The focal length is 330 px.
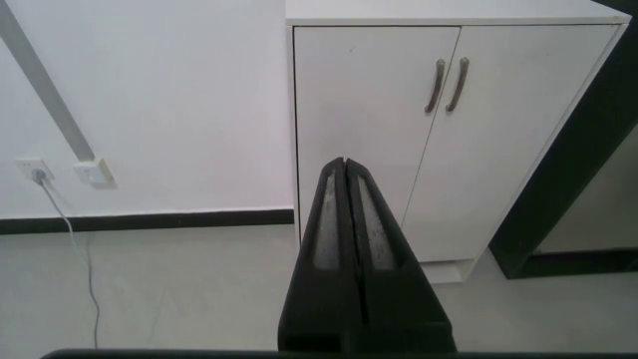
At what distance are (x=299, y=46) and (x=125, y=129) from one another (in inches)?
23.96

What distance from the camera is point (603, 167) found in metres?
0.684

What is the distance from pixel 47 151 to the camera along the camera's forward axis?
867 mm

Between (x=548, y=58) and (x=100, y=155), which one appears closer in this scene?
(x=548, y=58)

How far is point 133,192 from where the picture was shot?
38.83 inches

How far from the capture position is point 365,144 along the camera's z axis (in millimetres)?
581

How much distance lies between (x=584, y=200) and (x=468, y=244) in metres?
0.278

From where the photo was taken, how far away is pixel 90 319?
35.34 inches

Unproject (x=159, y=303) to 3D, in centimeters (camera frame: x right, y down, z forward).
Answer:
(-45.2, 33.8, 93.0)

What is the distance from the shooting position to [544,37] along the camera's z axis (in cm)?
47.8

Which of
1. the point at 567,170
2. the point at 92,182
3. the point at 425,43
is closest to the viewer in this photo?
the point at 425,43

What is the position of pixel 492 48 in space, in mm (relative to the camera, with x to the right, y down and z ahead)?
(260, -203, 483)

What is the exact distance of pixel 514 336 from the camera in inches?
35.64

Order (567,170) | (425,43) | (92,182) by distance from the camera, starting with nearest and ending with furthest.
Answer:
(425,43)
(567,170)
(92,182)

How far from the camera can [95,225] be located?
3.490ft

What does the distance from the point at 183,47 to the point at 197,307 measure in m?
0.682

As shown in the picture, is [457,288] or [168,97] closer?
[168,97]

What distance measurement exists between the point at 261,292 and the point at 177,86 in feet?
1.977

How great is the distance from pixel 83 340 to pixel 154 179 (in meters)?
0.456

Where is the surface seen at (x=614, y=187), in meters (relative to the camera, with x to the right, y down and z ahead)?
(0.683, 0.007, 0.748)

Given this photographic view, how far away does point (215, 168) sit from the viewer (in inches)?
37.26

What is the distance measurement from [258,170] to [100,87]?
1.419 ft

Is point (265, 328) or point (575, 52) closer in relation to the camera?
point (575, 52)
